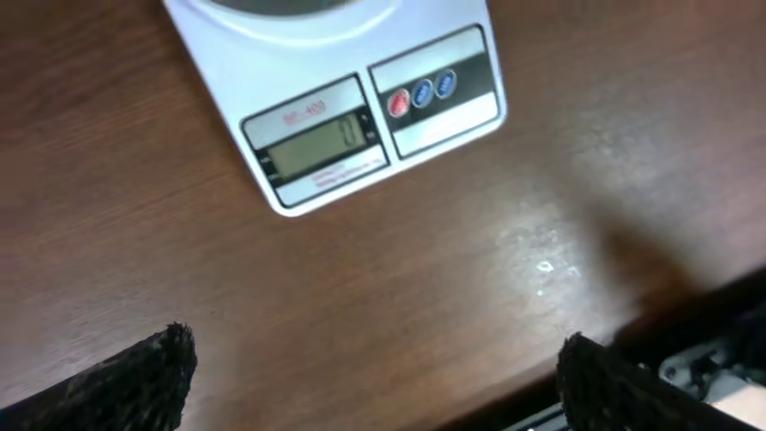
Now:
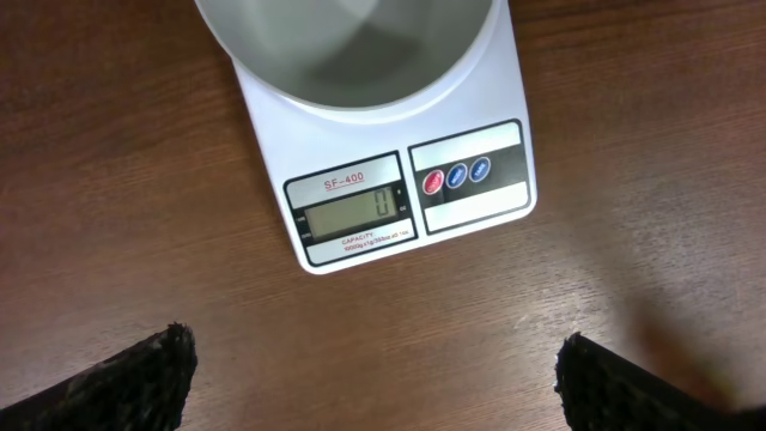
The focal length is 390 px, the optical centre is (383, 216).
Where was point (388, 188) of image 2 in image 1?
[352, 115]
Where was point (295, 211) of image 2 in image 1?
[257, 152]
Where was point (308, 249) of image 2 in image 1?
[278, 191]
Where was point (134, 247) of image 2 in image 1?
[91, 215]
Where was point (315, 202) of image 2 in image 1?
[277, 140]
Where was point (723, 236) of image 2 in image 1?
[688, 128]
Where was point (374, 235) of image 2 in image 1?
[345, 167]
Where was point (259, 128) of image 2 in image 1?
[202, 64]
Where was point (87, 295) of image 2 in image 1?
[50, 273]
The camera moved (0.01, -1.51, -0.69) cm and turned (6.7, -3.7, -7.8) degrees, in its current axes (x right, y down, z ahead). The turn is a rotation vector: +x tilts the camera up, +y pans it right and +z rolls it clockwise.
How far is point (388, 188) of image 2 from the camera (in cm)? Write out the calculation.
Same point in image 1: (352, 115)
Lens distortion: small
Corrected for the turn = (352, 115) rotated by (-6.7, 3.7, 7.8) degrees = (388, 161)
Shift in y = 161 - 188 = -27 px
Pixels from centre = 161 - 216 = -55 px
Depth = (focal length * move down - pixels from centre * move ahead) / shift = (390 * (-1.51) - (-55) * (-0.69)) / (-27) = (-588.9 - 37.95) / (-27) = -626.85 / (-27) = 23.2 cm
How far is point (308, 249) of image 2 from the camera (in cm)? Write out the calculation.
Same point in image 1: (278, 191)
Lens distortion: small
Corrected for the turn = (278, 191) rotated by (-6.7, 3.7, 7.8) degrees = (306, 224)
Shift in y = 224 - 249 = -25 px
Pixels from centre = 224 - 216 = 8 px
Depth = (focal length * move down - pixels from centre * move ahead) / shift = (390 * (-1.51) - 8 * (-0.69)) / (-25) = (-588.9 - (-5.52)) / (-25) = -583.38 / (-25) = 23.3 cm
